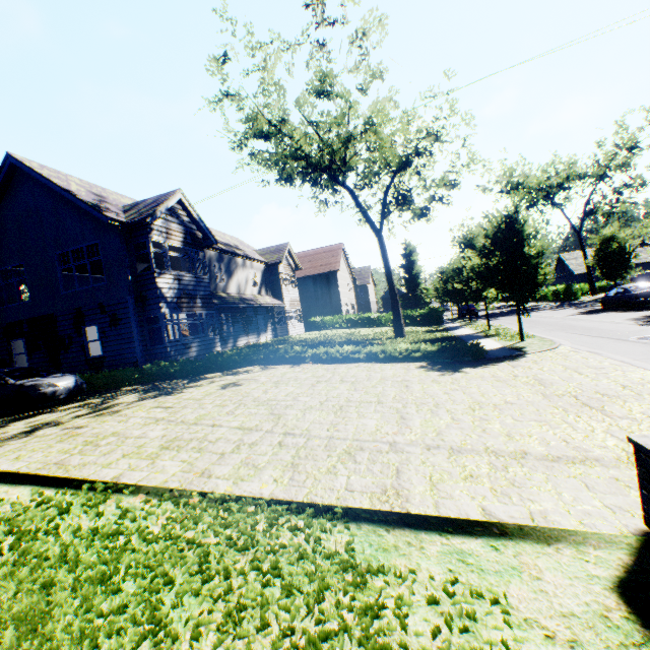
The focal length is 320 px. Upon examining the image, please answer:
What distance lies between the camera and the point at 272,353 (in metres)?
15.2

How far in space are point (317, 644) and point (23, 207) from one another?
2208 cm

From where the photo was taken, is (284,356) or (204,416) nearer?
(204,416)

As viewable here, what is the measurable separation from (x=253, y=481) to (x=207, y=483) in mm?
641

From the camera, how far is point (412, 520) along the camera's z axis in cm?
370

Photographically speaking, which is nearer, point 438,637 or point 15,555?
point 438,637

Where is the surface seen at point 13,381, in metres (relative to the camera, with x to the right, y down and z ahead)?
(-10.92, 1.98, 11.40)

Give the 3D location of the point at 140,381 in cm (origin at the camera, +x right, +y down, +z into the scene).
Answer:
(-830, 254, 1464)

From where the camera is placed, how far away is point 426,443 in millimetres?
5398

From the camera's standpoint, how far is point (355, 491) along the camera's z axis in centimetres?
412

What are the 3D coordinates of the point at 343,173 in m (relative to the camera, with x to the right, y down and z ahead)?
(1.26, -10.15, 21.72)

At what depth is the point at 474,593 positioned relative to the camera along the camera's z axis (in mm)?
2730

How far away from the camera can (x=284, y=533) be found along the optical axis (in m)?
3.61

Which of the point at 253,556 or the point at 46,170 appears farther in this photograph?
the point at 46,170

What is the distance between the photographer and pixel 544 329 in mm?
18672

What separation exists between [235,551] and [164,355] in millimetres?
13647

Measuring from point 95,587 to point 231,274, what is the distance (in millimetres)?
21992

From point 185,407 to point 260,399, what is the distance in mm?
1926

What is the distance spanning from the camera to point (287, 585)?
2.86 metres

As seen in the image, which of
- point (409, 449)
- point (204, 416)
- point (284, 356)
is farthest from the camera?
point (284, 356)

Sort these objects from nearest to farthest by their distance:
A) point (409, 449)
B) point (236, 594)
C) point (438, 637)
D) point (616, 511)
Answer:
point (438, 637) < point (236, 594) < point (616, 511) < point (409, 449)

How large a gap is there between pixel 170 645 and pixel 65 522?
262 centimetres

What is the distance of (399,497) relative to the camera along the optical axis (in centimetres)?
393
